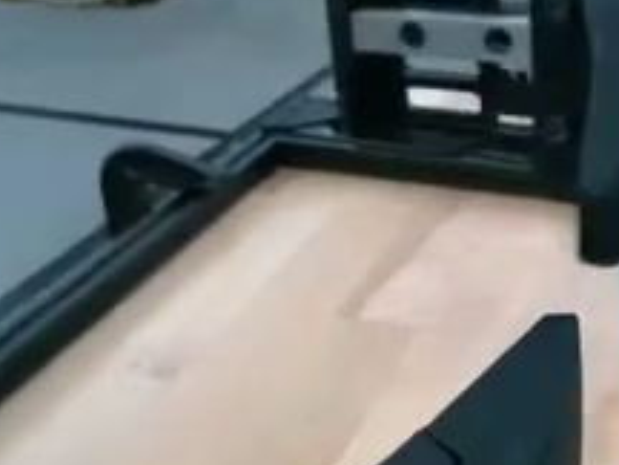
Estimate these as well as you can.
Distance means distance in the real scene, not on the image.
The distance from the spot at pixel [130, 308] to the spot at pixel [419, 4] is 34 cm.
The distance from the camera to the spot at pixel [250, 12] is 388 cm.
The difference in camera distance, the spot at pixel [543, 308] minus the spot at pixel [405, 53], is 26 cm.
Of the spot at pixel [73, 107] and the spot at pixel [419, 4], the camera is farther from the spot at pixel [73, 107].
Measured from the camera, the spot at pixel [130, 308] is 52 cm away.
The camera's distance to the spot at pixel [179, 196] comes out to 59 cm.
